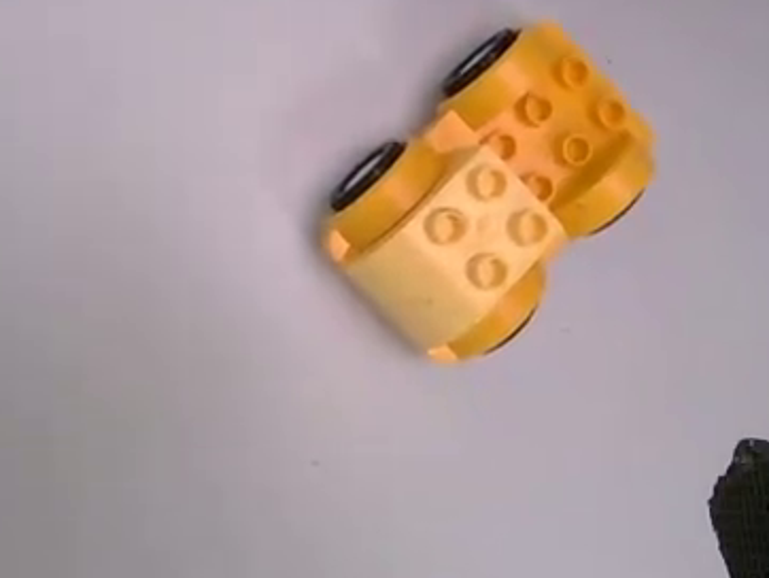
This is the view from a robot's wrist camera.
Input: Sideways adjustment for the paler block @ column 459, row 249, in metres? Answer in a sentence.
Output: Compared with the fingertips, the paler block @ column 459, row 249 sits off to the side by 0.038 metres to the right.
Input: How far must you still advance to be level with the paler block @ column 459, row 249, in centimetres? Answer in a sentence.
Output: The along-axis distance from the fingertips to the paler block @ column 459, row 249 works out to 11.4 centimetres.
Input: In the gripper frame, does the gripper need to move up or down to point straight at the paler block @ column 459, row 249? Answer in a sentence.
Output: In the end effector's frame, pointing straight at the paler block @ column 459, row 249 requires the gripper to move down.
